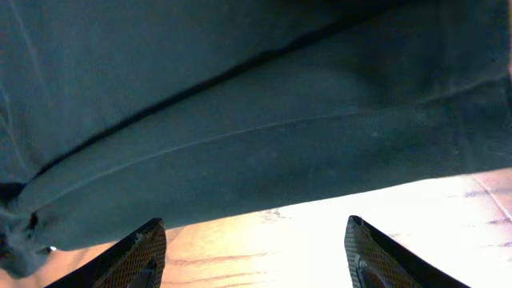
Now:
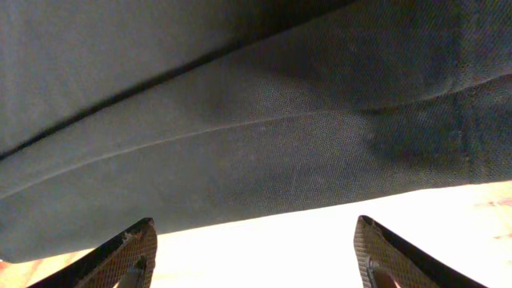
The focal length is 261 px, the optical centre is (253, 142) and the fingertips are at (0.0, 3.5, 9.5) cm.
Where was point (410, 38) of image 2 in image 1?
[404, 52]
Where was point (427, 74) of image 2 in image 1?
[419, 82]
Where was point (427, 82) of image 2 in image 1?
[419, 88]
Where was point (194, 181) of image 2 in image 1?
[223, 176]
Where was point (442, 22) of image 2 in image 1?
[430, 39]
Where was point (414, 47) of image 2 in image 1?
[407, 60]
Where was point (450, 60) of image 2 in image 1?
[437, 70]
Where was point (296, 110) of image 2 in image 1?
[311, 114]
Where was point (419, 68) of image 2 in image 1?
[411, 77]
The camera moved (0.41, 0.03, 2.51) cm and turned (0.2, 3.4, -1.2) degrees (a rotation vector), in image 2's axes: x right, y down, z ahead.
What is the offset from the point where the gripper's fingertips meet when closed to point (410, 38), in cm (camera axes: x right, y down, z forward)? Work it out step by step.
In image 1: (404, 52)
Lens distortion: small
Without the rotation = (404, 52) rotated by (-0.2, -3.4, 1.2) degrees = (386, 59)
Shift in x = 386 - 410 = -24 px
Pixels from centre = 386 - 253 = 133 px
Depth = (focal length * move right - pixels from centre * move ahead) / shift = (261 * 0.41 - 133 * 2.51) / (-24) = (107.01 - 333.83) / (-24) = -226.82 / (-24) = 9.5 cm
Right of the camera: about 5.8 cm
Down from the camera: about -3.9 cm
From the fingertips = (right, down, depth) - fingertips = (5.8, -3.9, 9.5) - (0.0, 3.5, 9.5) = (5.8, -7.4, 0.0) cm
Between the fingers? no
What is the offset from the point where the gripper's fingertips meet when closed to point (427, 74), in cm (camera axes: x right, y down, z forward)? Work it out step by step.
In image 1: (419, 82)
Lens distortion: small
Without the rotation = (419, 82) rotated by (-0.2, -3.4, 1.2) degrees = (399, 88)
Shift in x = 399 - 427 = -28 px
Pixels from centre = 399 - 253 = 146 px
Depth = (focal length * move right - pixels from centre * move ahead) / shift = (261 * 0.41 - 146 * 2.51) / (-28) = (107.01 - 366.46) / (-28) = -259.45 / (-28) = 9.3 cm
Right of the camera: about 6.3 cm
Down from the camera: about -2.5 cm
From the fingertips = (right, down, depth) - fingertips = (6.3, -2.5, 9.3) - (0.0, 3.5, 9.5) = (6.3, -6.0, -0.2) cm
Between the fingers? no
